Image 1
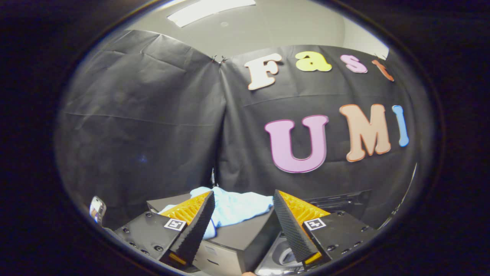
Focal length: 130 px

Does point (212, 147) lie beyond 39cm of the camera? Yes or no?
Yes.

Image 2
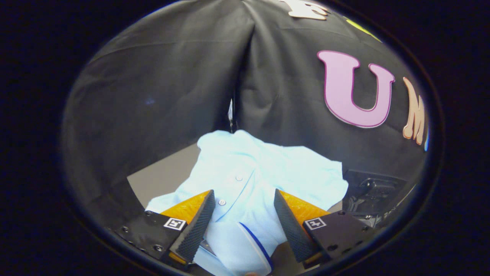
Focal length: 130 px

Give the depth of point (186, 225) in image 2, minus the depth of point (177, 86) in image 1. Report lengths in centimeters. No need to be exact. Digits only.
-41

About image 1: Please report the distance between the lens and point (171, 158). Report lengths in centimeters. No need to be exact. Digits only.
45

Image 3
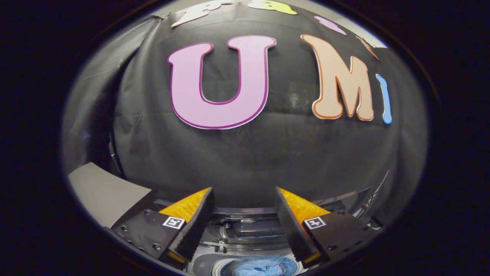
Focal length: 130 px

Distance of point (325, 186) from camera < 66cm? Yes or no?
Yes.

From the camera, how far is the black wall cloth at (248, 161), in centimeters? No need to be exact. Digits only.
33

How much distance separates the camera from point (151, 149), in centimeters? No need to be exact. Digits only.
36

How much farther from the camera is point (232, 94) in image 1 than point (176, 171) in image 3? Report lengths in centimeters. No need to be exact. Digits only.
36

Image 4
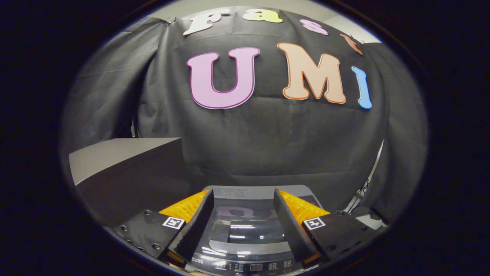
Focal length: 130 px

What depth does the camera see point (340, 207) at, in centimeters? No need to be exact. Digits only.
63

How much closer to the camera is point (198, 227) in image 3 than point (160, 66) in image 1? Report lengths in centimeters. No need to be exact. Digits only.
29

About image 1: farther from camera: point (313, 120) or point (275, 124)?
point (275, 124)

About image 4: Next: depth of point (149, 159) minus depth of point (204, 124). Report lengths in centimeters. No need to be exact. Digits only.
-33

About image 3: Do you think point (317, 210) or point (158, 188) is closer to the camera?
point (317, 210)

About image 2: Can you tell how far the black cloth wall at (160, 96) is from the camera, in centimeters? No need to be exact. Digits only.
22

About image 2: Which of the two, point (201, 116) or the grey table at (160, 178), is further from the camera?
point (201, 116)

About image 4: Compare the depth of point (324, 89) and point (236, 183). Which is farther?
point (236, 183)

